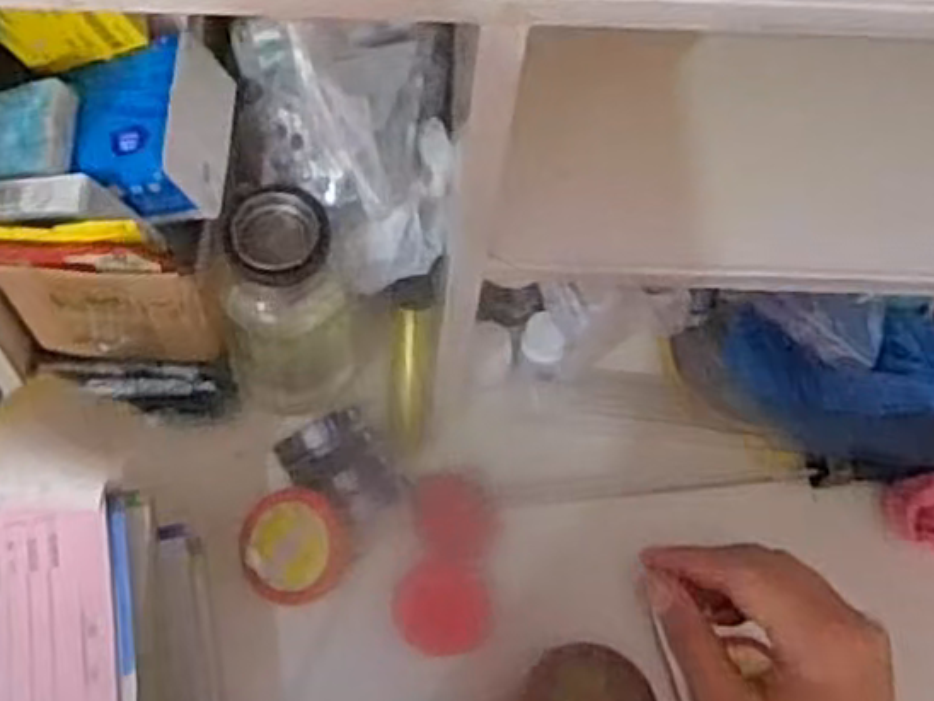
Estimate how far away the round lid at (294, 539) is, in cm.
80.7
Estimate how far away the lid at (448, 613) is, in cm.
80.5
